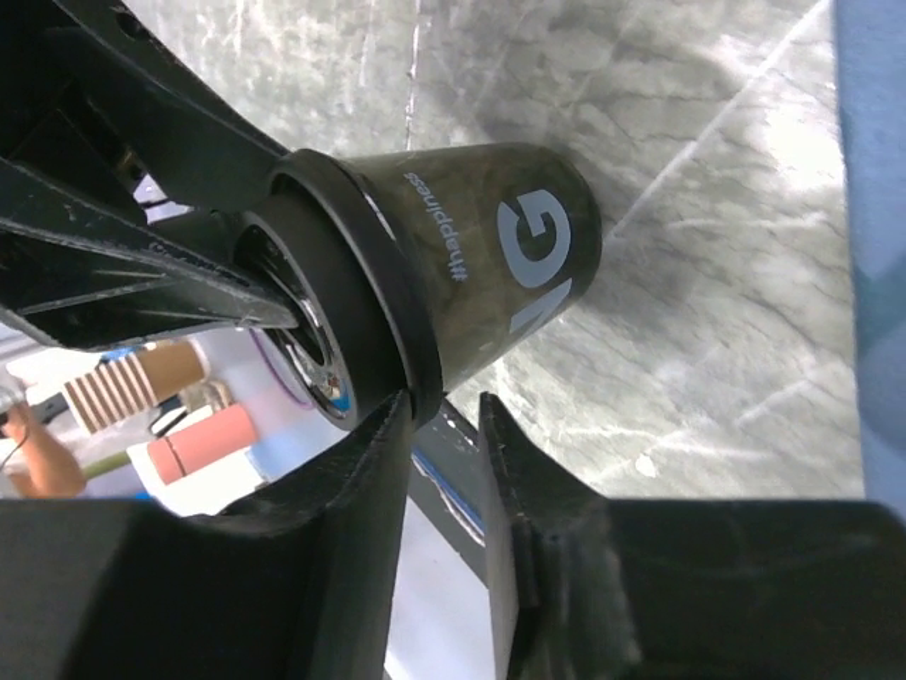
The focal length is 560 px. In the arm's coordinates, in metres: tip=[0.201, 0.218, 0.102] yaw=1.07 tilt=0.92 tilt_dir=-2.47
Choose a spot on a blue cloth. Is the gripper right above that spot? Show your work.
Blue cloth: at (869, 24)
Spot straight below the gripper: (444, 406)
Gap right in the picture: about 0.045 m
Gap up in the picture: about 0.088 m
Picture right, in the arm's axes = (cos(yaw), sin(yaw)) = (cos(1.07), sin(1.07)) = (0.480, 0.877)
Picture up, in the arm's axes = (-sin(yaw), cos(yaw)) = (-0.877, 0.480)
Move = gap right * picture right + gap up * picture up = 0.045 * (0.480, 0.877) + 0.088 * (-0.877, 0.480) = (-0.056, 0.082) m
Target = tip + move = (0.201, 0.218) + (-0.056, 0.082) = (0.145, 0.300) m
Distance to move = sqrt((-0.056)^2 + 0.082^2) = 0.099 m
Lined up (within 0.02 m)? 0.099 >= 0.02, so no
